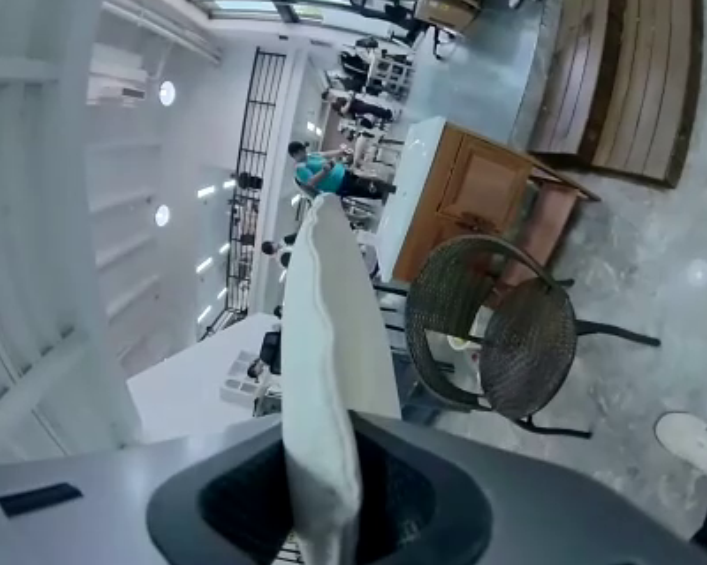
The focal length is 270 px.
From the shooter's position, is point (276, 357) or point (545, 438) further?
point (276, 357)

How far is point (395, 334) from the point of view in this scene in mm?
1896

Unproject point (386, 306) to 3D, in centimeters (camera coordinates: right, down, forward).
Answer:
(28.2, 20.5, 227.1)

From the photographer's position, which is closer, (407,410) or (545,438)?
(545,438)

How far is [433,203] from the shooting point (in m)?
0.88

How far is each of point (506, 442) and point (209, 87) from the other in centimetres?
808.3

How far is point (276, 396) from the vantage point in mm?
3011

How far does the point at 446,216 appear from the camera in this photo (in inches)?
35.46

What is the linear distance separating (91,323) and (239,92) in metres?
6.41

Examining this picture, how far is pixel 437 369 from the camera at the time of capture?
91.9 centimetres

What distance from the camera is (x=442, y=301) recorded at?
3.139 feet

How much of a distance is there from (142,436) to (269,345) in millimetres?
2117

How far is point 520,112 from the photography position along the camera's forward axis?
3.445ft

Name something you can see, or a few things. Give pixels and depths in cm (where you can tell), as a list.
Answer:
- chair (499, 327): 83.8 cm
- cushion (322, 368)

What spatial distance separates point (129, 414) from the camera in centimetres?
218.7

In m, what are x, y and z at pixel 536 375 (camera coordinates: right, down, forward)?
(0.490, 0.244, 0.616)

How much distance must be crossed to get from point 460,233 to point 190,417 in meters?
4.16

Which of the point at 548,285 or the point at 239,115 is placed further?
the point at 239,115
